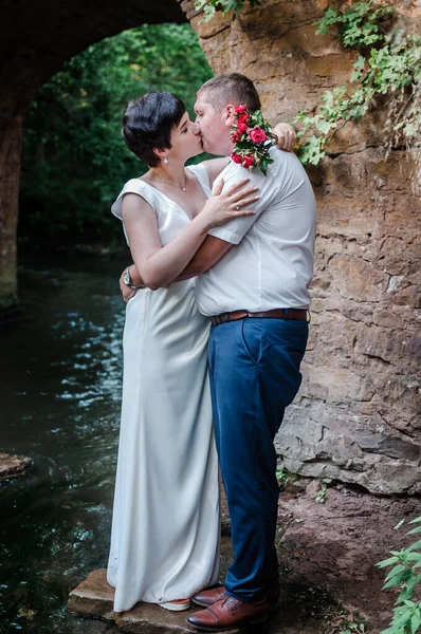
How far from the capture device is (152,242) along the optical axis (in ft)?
9.09

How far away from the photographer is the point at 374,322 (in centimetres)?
396

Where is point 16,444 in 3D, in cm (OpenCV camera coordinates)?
(-140, 92, 550)

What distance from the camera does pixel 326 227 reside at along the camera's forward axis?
4.09 m

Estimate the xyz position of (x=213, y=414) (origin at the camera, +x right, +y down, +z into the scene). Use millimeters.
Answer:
(10, 371, 2896)

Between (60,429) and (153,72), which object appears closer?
(60,429)

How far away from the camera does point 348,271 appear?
403 centimetres

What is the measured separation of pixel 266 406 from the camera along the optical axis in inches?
108

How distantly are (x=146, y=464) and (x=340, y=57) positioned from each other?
233 cm

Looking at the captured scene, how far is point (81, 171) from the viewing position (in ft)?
54.3

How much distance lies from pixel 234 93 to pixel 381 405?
1.93 metres

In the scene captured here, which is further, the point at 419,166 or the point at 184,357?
the point at 419,166

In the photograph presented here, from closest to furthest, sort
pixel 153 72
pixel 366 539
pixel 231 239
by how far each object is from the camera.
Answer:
pixel 231 239 < pixel 366 539 < pixel 153 72

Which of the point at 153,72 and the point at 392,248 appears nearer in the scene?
the point at 392,248

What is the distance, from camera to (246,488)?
2762 millimetres

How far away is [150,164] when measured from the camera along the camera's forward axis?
9.70 ft

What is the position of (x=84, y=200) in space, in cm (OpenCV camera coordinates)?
(-272, -252, 1647)

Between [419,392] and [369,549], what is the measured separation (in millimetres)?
837

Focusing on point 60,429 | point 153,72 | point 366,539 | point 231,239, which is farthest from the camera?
point 153,72

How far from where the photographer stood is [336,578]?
3312 millimetres

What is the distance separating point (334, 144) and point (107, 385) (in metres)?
3.81

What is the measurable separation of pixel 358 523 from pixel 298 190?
1.91 m

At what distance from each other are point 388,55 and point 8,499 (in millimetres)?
3176
